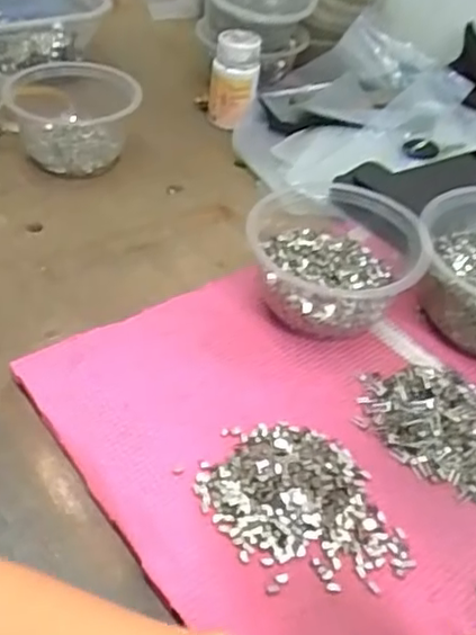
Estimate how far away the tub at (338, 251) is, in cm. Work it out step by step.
Endpoints: (250, 250), (431, 250)
True size ≈ 12.5 cm
Size in pixels = 431 - 250 = 181 px
Focal length ≈ 700 px
Depth = focal length × true size / size in pixels = 700 × 12.5 / 181 = 48.3 cm
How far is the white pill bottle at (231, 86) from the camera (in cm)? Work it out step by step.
Endpoints: (239, 29), (229, 130)
True size ≈ 9.7 cm
Size in pixels = √((239 - 229)² + (130 - 29)²) = 101 px
Depth = focal length × true size / size in pixels = 700 × 9.7 / 101 = 67.2 cm
